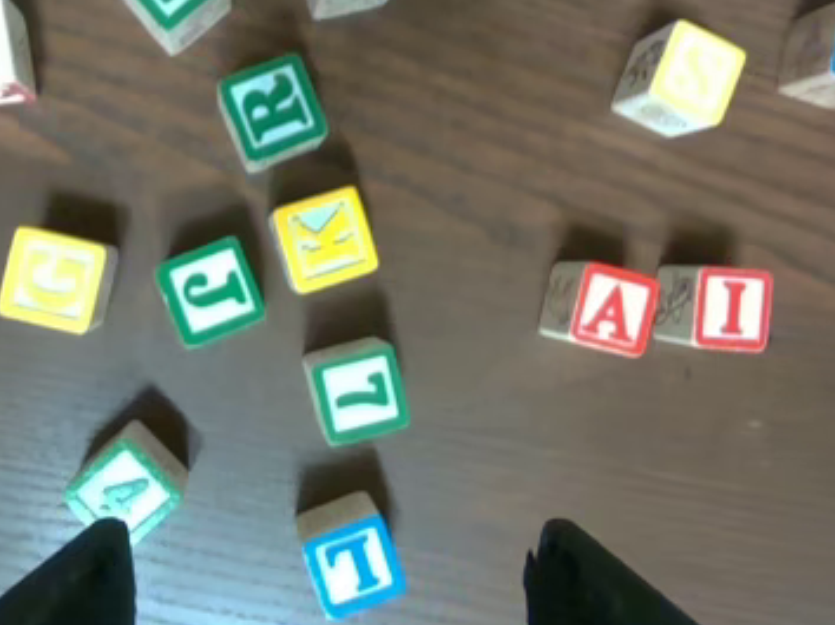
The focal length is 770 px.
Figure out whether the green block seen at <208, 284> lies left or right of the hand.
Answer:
left
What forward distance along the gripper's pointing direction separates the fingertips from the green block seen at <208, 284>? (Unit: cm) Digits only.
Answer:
16.2
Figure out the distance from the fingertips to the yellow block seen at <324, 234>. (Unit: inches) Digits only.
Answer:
6.9
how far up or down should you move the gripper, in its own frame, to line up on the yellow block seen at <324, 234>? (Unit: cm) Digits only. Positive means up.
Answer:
-2.5
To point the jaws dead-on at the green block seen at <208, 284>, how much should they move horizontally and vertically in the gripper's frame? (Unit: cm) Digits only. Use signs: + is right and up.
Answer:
-3.9, -3.8
